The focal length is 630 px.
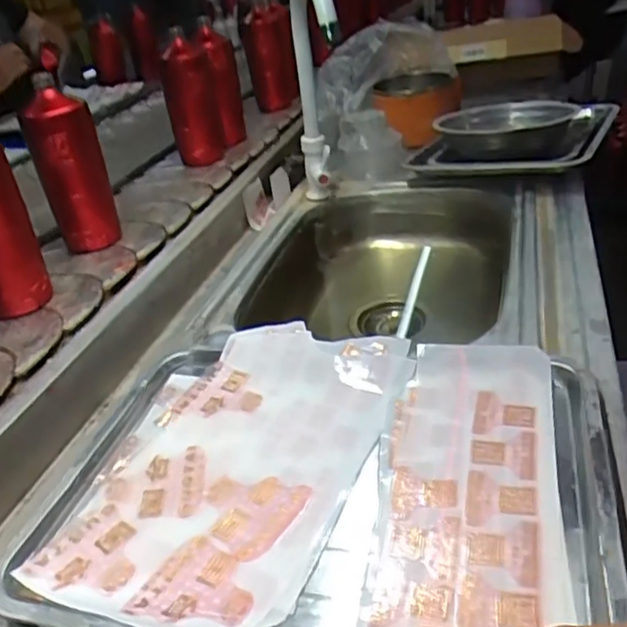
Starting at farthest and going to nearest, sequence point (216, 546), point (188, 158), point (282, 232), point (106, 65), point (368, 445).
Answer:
1. point (106, 65)
2. point (188, 158)
3. point (282, 232)
4. point (368, 445)
5. point (216, 546)

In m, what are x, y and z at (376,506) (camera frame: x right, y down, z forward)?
(0.043, 0.131, 0.425)

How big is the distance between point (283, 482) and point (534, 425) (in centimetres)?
19.2

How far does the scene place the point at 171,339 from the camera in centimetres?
71.6

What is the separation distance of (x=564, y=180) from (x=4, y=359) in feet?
2.298

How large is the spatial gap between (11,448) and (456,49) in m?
1.137

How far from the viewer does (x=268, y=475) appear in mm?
469

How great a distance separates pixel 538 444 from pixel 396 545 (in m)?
0.133

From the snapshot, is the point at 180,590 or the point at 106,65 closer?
the point at 180,590

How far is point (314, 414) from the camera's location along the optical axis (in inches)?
20.40

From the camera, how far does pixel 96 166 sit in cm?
78.9

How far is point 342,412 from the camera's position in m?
0.515

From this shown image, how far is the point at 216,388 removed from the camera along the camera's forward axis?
563 mm

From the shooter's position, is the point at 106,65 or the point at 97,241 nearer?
the point at 97,241

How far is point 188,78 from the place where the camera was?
1.038m

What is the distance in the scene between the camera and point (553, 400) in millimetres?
487

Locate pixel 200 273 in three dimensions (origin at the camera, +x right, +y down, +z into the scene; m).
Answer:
(-0.150, -0.053, 0.826)

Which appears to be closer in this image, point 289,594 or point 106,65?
point 289,594

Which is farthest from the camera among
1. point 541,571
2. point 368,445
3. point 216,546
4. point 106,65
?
point 106,65

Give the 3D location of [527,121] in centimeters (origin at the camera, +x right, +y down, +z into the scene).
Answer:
(34.7, -31.1, 101.3)

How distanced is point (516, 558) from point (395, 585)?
74mm

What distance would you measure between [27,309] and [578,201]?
27.02 inches

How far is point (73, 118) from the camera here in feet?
2.491
